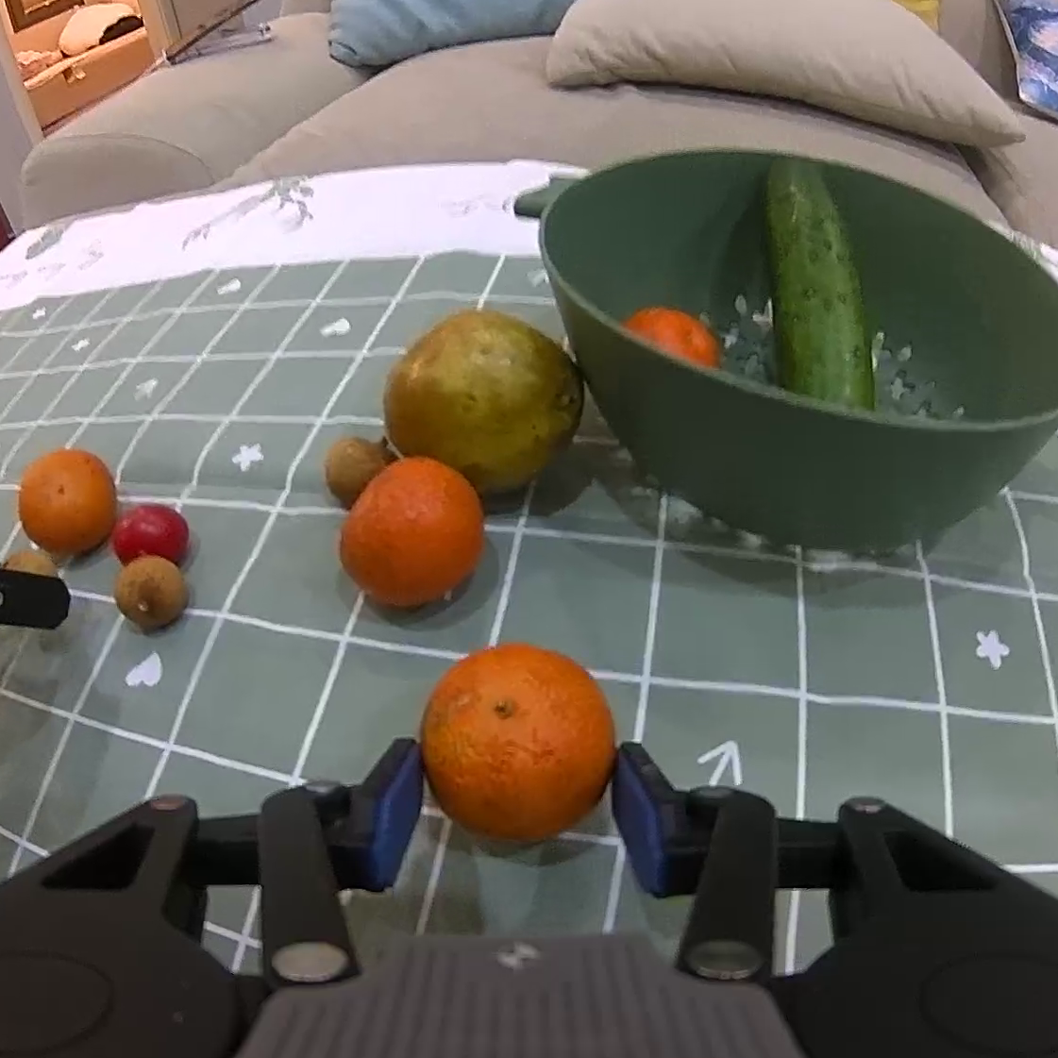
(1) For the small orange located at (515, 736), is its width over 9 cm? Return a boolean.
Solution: false
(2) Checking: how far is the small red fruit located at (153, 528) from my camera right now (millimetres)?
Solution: approximately 239 mm
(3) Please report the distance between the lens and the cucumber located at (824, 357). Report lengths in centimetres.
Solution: approximately 22 cm
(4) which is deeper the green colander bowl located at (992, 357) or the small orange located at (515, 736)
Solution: the green colander bowl
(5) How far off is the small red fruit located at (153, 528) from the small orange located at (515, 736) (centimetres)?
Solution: approximately 18 cm
